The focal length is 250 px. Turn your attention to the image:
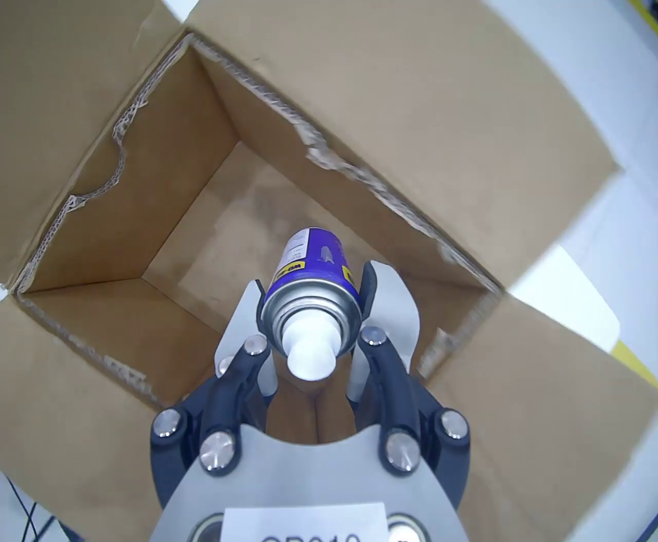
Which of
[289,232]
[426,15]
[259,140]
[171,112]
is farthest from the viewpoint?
[289,232]

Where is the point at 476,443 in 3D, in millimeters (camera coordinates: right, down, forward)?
(106, 121, 161)

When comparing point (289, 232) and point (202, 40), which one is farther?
point (289, 232)

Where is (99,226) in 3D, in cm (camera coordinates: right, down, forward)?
(-19.2, -3.4, 21.1)

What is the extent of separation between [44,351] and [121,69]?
0.204 m

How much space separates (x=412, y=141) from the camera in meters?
0.170

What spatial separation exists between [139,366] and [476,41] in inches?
13.74

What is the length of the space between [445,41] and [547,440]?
0.268 m

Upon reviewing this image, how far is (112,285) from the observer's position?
270mm

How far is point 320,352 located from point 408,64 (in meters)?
0.190

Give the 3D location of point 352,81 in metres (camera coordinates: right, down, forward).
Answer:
(0.021, -0.124, 0.163)

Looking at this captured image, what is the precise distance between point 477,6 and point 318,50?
0.110 meters

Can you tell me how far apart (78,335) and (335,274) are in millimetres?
218

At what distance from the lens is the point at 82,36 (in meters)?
0.130

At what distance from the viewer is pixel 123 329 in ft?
0.746

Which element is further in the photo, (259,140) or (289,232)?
(289,232)

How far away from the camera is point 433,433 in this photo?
6.7cm

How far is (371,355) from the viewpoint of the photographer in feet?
0.270

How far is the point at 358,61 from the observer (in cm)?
16.0

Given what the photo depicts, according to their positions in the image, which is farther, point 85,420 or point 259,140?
point 259,140

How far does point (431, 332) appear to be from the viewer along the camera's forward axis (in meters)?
0.214

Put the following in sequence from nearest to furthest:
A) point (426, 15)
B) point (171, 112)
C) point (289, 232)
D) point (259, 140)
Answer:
point (426, 15)
point (171, 112)
point (259, 140)
point (289, 232)

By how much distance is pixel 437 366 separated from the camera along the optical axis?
0.611 feet
